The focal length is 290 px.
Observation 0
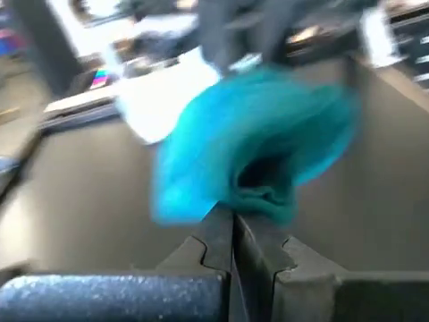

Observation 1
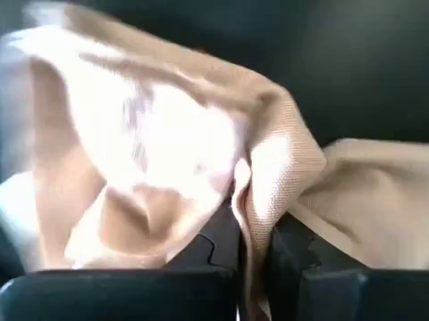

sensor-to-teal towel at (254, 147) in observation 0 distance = 0.110 m
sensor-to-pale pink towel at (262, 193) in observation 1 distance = 0.084 m
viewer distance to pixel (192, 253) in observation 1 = 0.063 m
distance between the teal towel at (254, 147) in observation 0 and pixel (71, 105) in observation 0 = 0.757 m
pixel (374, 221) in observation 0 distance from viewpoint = 0.310 m
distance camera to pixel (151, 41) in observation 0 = 0.240 m
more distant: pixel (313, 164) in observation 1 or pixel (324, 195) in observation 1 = pixel (324, 195) in observation 1
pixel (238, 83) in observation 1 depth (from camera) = 0.096 m
